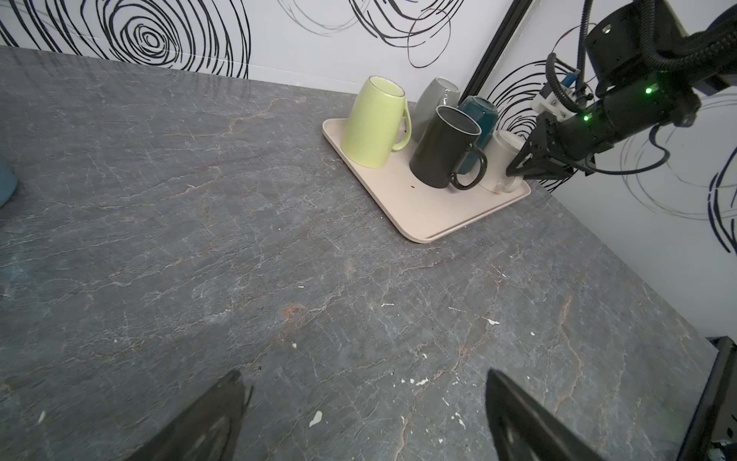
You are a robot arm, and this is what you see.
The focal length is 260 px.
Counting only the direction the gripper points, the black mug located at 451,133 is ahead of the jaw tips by 34.1 centimeters.
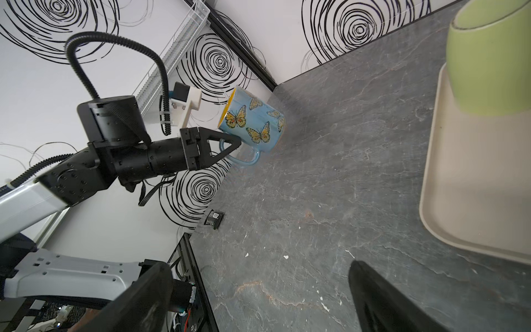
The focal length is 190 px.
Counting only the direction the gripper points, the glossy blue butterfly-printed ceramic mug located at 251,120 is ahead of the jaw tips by 27.5 centimeters.
